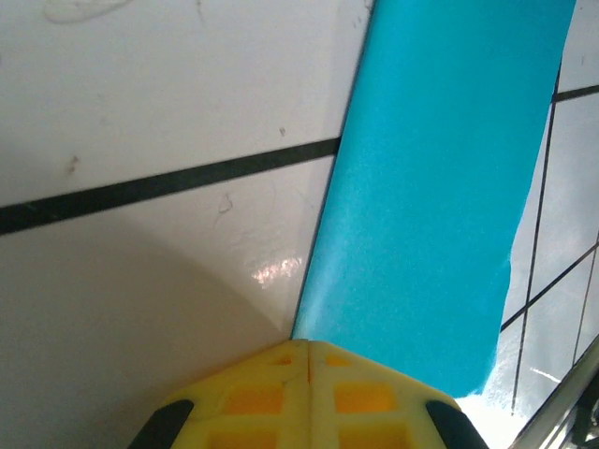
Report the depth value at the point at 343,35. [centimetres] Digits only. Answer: 8.0
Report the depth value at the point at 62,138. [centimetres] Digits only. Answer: 5.4
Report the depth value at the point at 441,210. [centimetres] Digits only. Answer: 11.7
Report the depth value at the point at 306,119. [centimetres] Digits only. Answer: 7.9
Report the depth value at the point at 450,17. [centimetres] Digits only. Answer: 10.0
